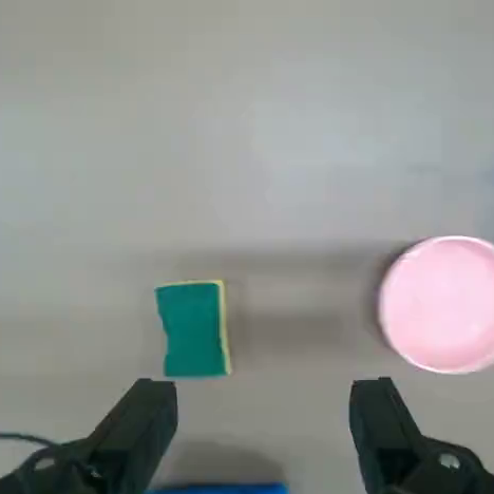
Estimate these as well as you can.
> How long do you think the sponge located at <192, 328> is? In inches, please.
roughly 4.1in
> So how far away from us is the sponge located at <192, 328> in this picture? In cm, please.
roughly 43.5cm
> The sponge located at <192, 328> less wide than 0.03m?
no
